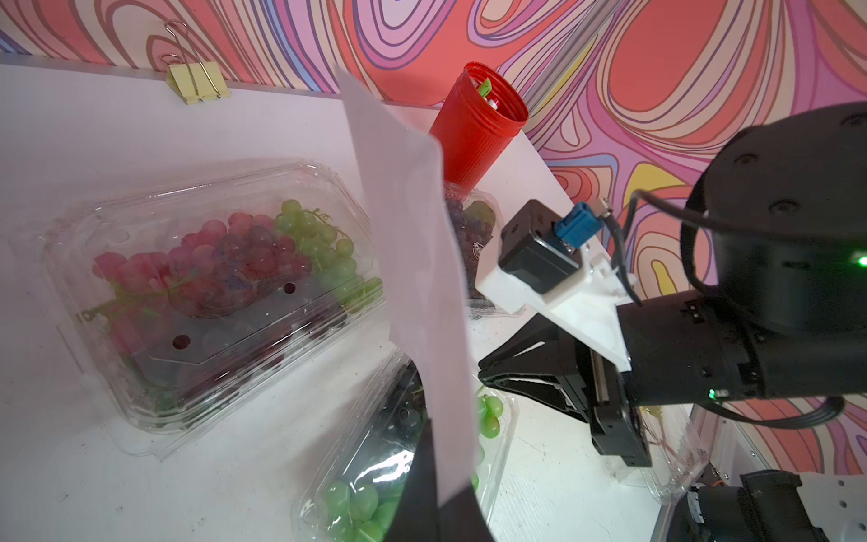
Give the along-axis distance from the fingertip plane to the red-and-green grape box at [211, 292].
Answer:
126 mm
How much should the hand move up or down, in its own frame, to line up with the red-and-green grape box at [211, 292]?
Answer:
27 mm down
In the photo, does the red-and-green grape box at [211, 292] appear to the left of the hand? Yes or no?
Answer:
Yes
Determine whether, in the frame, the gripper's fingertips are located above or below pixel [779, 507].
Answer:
Above
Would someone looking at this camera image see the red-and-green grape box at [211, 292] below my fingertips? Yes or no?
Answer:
No
